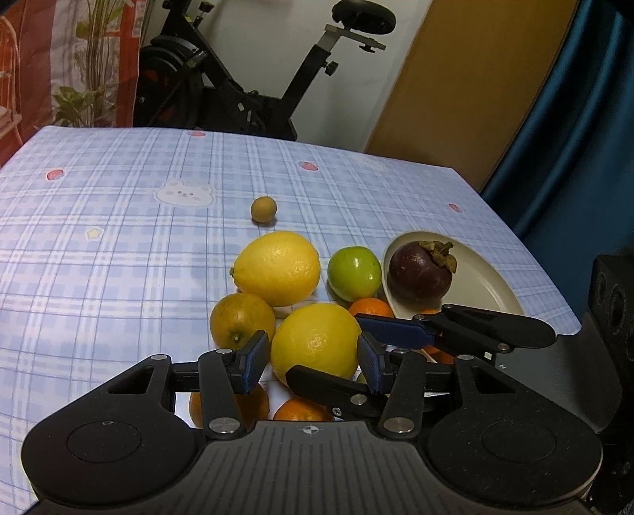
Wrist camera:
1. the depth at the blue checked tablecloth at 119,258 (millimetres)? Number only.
208
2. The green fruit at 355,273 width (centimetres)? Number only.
4.5
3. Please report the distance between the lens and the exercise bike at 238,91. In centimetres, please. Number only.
74.9
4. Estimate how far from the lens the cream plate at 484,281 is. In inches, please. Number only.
12.3
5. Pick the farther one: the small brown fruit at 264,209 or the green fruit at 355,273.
small brown fruit
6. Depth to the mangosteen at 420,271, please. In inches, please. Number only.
9.1
